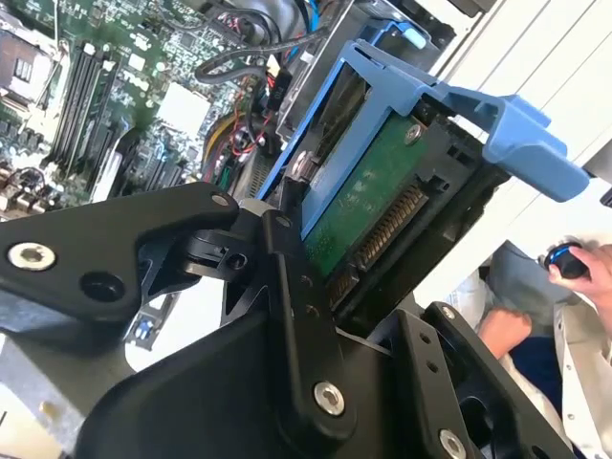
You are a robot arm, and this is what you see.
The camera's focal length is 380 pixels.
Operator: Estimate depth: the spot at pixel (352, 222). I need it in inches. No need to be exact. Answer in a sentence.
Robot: The estimated depth of the spot at pixel (352, 222) from the camera is 4 in.
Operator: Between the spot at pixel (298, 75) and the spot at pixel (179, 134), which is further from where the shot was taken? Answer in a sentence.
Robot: Between the spot at pixel (179, 134) and the spot at pixel (298, 75), the one lying at greater depth is the spot at pixel (179, 134).
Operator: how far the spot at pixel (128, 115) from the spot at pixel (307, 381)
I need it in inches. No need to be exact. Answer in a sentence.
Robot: The straight-line distance between the spot at pixel (128, 115) and the spot at pixel (307, 381) is 17 in.
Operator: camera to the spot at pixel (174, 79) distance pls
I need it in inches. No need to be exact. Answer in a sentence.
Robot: The estimated depth of the spot at pixel (174, 79) from the camera is 16 in.
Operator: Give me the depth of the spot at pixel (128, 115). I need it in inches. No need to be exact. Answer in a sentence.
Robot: The spot at pixel (128, 115) appears at a camera distance of 16 in.
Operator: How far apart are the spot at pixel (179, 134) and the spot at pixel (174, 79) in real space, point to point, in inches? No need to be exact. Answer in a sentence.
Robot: The spot at pixel (174, 79) lies at a distance from the spot at pixel (179, 134) of about 2 in.
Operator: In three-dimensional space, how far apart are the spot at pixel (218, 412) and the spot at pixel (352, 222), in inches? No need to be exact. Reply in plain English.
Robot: Straight-line distance, the spot at pixel (218, 412) to the spot at pixel (352, 222): 3 in.
